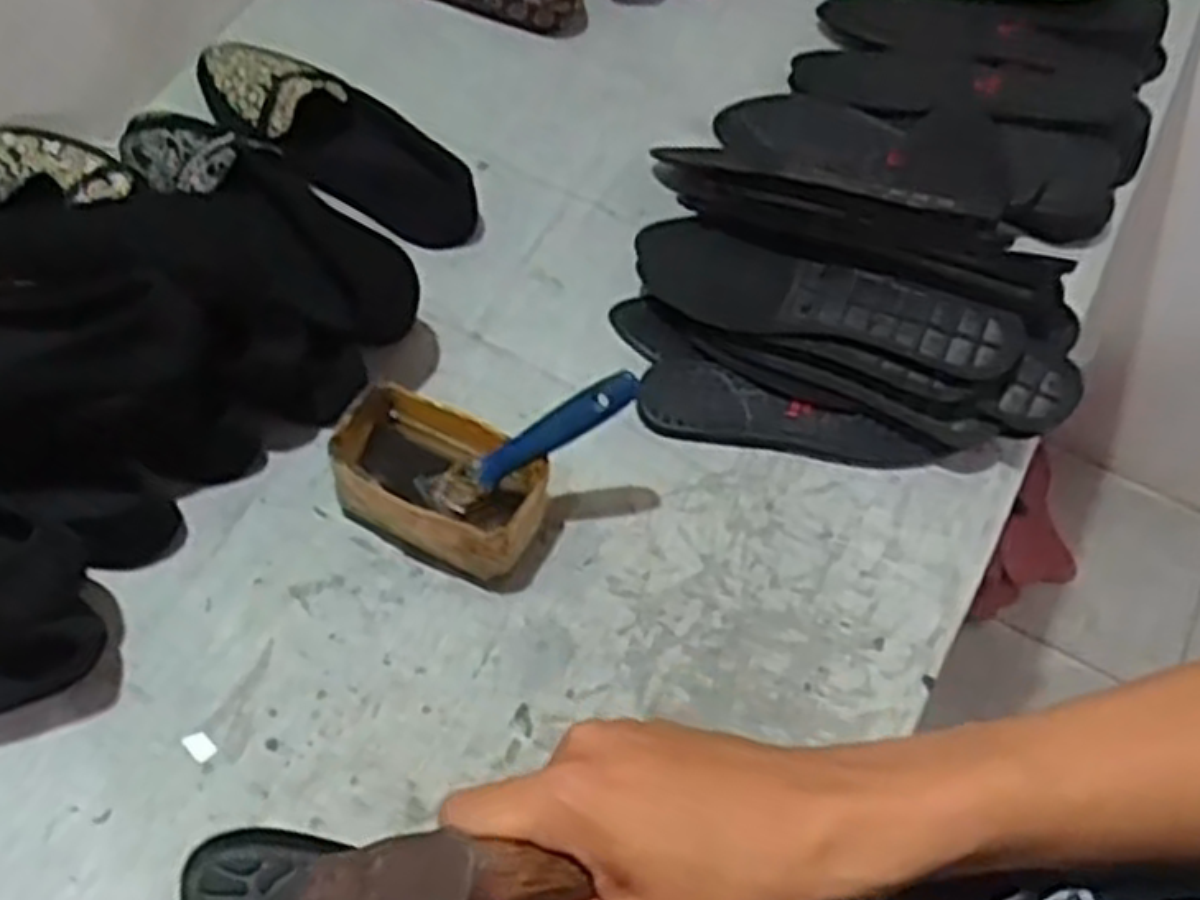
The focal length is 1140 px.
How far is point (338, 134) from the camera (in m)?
0.801
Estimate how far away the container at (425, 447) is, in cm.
68.4
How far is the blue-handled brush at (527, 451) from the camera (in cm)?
65.1
